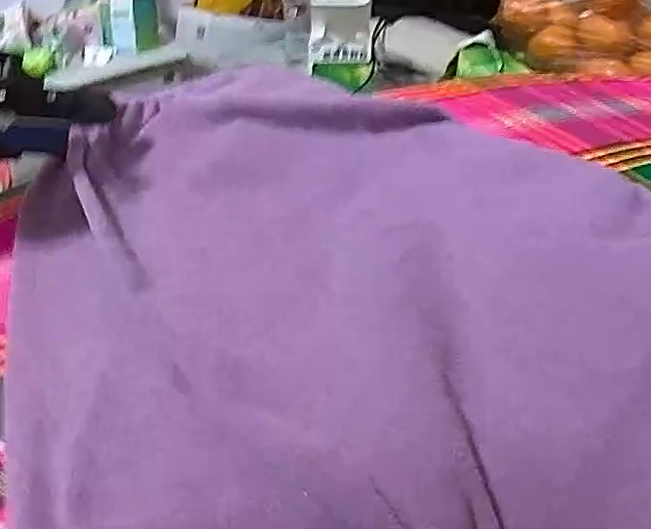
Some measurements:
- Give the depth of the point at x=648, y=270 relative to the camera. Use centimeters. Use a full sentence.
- The camera is separated from the point at x=648, y=270 by 20.2 cm.
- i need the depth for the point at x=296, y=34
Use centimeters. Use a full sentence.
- From the lens, the point at x=296, y=34 is about 93.4 cm away.
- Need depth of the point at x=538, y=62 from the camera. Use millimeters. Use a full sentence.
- Relative to the camera, the point at x=538, y=62 sits at a depth of 843 mm.
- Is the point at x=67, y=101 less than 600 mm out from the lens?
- Yes
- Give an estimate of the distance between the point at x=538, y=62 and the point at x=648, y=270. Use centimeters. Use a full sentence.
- As the crow flies, the point at x=538, y=62 to the point at x=648, y=270 is 74.0 cm.
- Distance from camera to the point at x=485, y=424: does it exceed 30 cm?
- No
